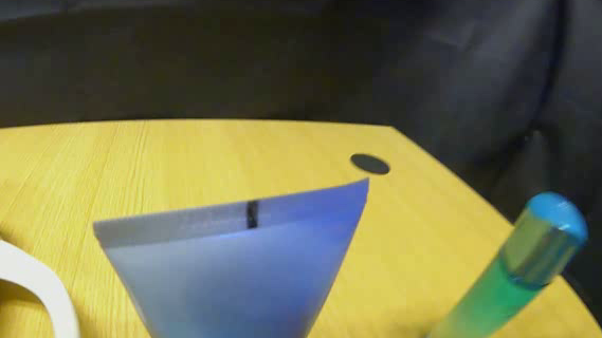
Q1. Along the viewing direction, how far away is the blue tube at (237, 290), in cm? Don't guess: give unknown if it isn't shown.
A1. ~6.0 centimetres

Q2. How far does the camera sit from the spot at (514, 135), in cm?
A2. ~58.0 centimetres

